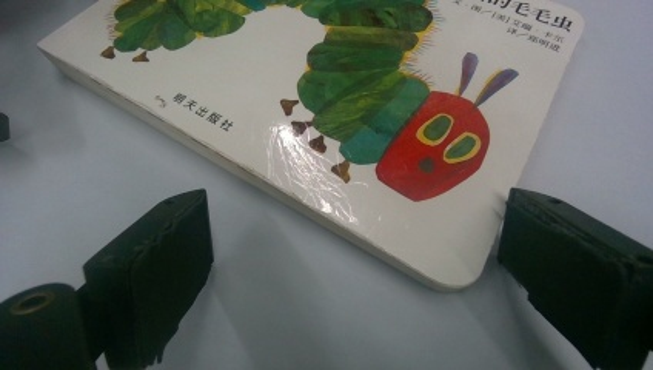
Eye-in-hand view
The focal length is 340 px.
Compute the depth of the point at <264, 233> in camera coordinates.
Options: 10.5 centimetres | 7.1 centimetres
10.5 centimetres
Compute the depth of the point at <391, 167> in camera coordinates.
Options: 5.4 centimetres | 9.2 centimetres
9.2 centimetres
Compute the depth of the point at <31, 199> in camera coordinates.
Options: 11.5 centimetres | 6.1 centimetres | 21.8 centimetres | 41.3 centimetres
11.5 centimetres
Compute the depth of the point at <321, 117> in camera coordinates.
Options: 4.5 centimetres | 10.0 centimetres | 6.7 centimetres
10.0 centimetres
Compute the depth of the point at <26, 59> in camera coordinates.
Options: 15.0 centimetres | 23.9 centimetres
15.0 centimetres
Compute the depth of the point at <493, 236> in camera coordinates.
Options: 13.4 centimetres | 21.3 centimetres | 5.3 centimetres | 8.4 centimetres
8.4 centimetres
